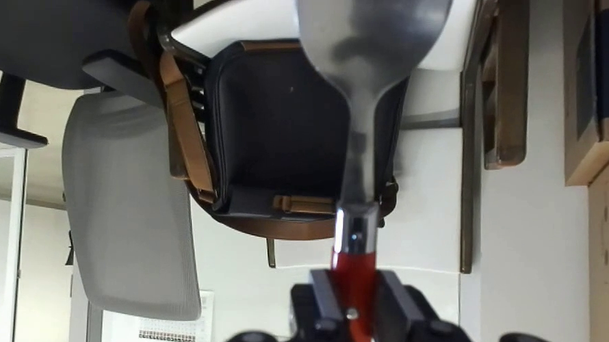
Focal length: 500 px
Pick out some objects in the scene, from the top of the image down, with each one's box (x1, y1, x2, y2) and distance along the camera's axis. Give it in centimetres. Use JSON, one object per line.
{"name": "black bag", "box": [203, 41, 407, 222], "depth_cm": 90.9}
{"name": "gray office chair", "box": [62, 92, 200, 320], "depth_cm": 130.2}

